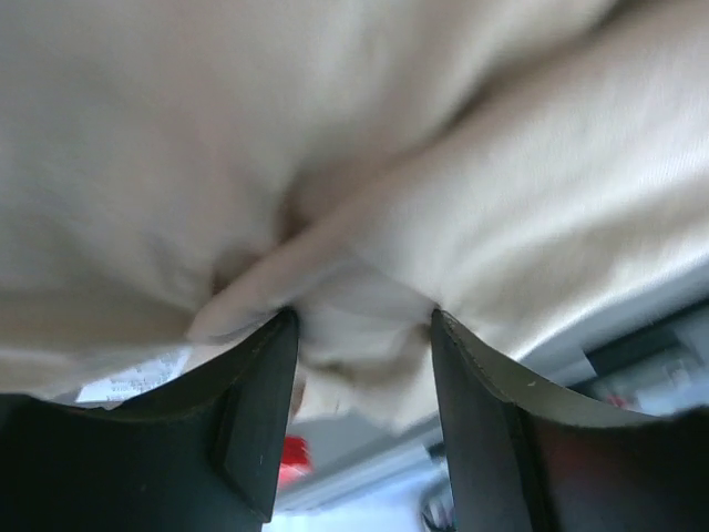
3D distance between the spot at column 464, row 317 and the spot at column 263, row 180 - 0.090 metres
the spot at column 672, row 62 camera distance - 0.095 metres
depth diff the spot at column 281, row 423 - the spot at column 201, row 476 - 0.057 metres
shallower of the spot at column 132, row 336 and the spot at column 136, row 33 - the spot at column 136, row 33
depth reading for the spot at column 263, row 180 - 0.107 metres
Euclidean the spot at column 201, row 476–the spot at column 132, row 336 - 0.076 metres
